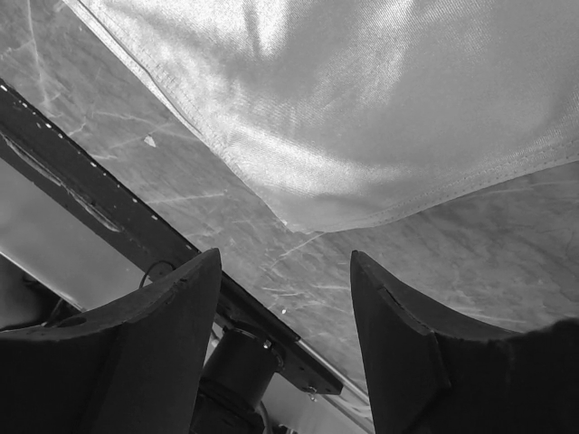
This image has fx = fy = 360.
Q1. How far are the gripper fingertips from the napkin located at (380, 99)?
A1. ~7.6 cm

